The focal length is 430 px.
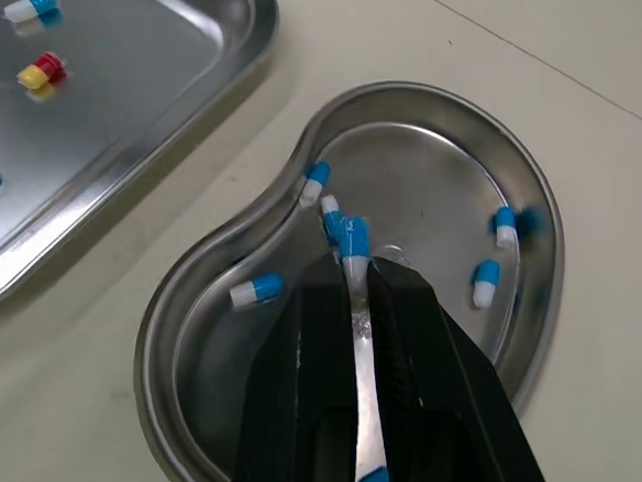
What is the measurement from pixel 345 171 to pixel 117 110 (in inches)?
4.06

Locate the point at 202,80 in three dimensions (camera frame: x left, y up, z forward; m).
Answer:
(0.048, 0.064, 0.171)

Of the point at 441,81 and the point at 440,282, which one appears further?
the point at 441,81

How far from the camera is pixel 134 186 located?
171mm

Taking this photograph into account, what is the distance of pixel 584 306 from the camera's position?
17.7cm

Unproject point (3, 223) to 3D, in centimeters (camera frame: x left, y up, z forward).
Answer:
(11.8, 0.6, 15.8)

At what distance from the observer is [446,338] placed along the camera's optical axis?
0.069 meters

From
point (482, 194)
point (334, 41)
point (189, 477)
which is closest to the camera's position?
point (189, 477)

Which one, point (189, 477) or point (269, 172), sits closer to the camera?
point (189, 477)

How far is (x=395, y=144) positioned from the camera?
19.4 cm

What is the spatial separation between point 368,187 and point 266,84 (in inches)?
2.78

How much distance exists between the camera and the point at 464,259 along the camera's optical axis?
0.584 feet

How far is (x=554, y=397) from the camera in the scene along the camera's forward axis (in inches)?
6.27

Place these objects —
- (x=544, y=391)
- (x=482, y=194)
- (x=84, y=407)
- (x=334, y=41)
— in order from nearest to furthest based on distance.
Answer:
(x=84, y=407) < (x=544, y=391) < (x=482, y=194) < (x=334, y=41)

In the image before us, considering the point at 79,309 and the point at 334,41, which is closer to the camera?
the point at 79,309

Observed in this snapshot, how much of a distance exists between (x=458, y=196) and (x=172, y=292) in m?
0.126

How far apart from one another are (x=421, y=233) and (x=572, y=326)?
0.071 metres

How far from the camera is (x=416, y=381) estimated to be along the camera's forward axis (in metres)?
0.062

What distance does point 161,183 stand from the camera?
173 millimetres

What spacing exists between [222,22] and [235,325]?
15.0 centimetres

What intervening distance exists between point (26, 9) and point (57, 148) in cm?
7.8

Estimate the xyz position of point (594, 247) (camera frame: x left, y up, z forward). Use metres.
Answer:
(-0.122, -0.003, 0.190)

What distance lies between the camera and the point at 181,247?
6.44 inches
